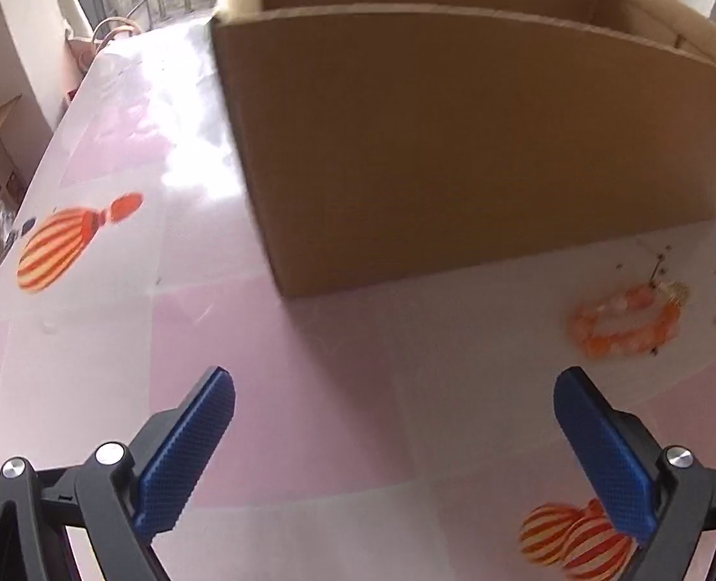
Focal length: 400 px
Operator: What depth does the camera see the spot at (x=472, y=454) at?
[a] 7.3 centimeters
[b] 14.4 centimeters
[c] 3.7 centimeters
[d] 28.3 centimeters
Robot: [b]
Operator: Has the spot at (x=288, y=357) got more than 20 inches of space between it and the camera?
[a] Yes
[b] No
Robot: [b]
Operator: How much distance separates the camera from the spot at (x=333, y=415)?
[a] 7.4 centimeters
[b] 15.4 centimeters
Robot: [b]
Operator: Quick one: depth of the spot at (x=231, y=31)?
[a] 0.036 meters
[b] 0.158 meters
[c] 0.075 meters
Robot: [c]
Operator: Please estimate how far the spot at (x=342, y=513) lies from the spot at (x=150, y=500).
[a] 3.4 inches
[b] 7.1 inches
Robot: [a]
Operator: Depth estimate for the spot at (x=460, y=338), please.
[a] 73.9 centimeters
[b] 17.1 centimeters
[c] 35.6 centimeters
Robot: [b]
